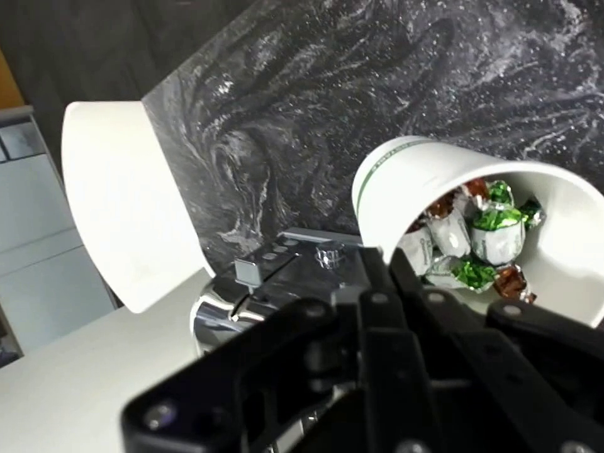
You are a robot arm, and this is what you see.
Taking depth into account, what's the distance between the white chair at (125, 201) and the surface at (234, 169), in centimetres? Number only.
=> 45.9
Which of these two is further from the camera: the white chair at (125, 201), the surface at (21, 55)?
=> surface at (21, 55)
Can you tell how far the surface at (234, 169) is from the camera, in centimetres? Number only.
=> 59.5
